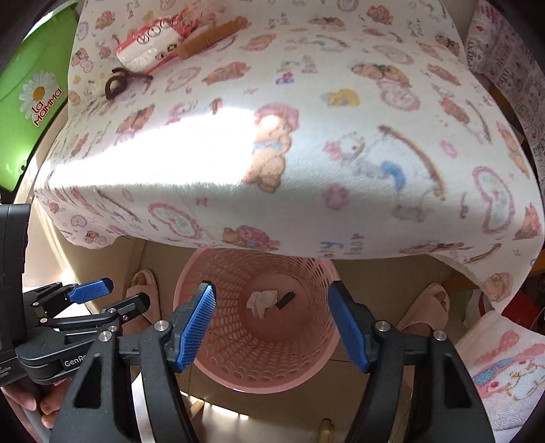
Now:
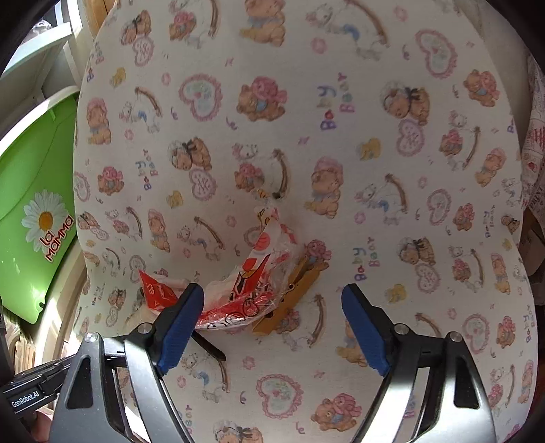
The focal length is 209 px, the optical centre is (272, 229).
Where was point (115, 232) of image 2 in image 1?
[99, 60]
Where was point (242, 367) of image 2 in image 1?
[163, 76]
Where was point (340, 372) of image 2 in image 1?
[237, 55]
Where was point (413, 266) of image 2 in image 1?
[321, 25]
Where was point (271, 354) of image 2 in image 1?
[188, 63]
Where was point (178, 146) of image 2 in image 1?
out of view
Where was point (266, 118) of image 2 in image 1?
out of view
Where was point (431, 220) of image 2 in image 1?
[340, 7]
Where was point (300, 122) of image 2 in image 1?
out of view
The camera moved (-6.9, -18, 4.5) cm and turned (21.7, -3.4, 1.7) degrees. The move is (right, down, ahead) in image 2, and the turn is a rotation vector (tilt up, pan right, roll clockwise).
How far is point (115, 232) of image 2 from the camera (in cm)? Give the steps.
Same point in image 1: (99, 60)
Lens distortion: too large to triangulate
Depth by eye ≈ 20.3 cm
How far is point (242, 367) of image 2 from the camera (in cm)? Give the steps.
Same point in image 1: (163, 76)
Lens distortion: too large to triangulate
Depth by eye ≈ 13.3 cm
